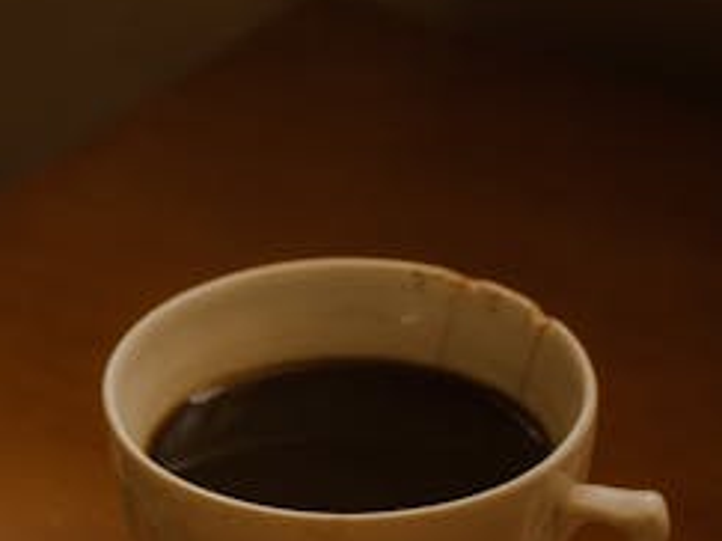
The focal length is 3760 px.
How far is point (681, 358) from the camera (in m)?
0.82
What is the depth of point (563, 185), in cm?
89.2
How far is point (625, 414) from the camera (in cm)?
80.6
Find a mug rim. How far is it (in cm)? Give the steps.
Pixel: (310, 269)
Edges: (102, 381), (595, 399)
Apparent span = √((595 - 102)² + (399 - 381)²) = 493 px
True span ≈ 9.7 cm
Depth = focal length × true span / apparent span = 3760 × 9.7 / 493 = 74.0 cm
